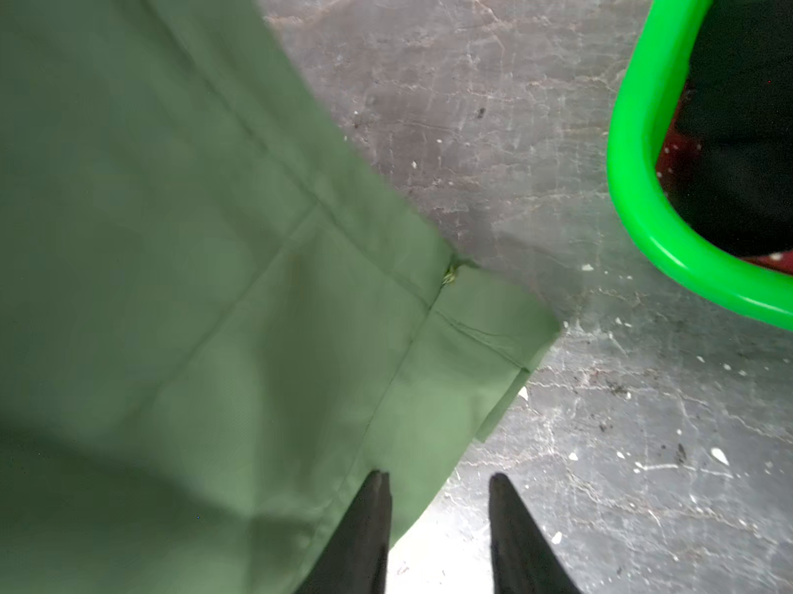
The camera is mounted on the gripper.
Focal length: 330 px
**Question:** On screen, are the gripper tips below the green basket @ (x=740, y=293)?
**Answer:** yes

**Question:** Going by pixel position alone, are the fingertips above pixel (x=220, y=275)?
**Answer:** no

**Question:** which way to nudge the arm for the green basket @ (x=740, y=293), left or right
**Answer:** right

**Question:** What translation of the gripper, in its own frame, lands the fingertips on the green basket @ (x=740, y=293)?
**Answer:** 10.7 cm right / 3.5 cm up / 4.6 cm forward

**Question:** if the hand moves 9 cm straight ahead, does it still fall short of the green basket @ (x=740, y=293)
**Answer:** no

